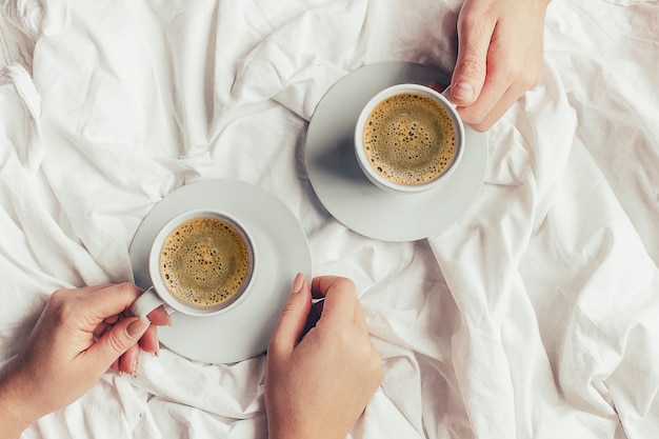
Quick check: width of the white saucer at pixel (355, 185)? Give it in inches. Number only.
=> 5.1
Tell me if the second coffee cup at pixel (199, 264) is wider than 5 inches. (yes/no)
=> No
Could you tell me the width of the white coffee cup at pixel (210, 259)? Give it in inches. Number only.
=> 2.8
